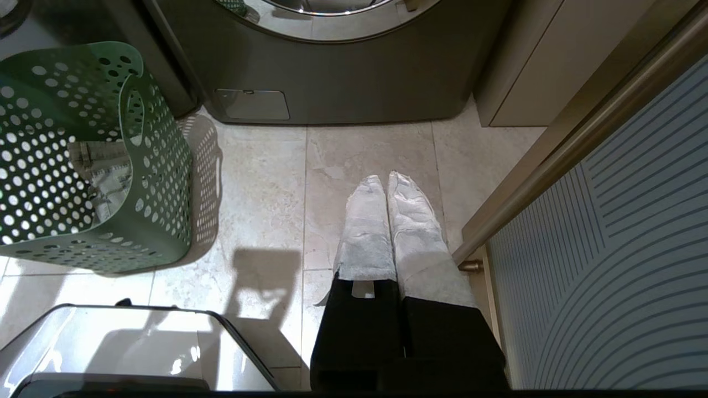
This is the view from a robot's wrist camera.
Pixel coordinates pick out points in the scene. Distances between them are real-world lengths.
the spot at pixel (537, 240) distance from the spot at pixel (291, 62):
56.9cm.
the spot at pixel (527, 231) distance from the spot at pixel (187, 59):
73.3cm.
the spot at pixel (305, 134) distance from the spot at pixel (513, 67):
51.5cm.
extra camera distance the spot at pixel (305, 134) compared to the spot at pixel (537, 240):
41.5cm.
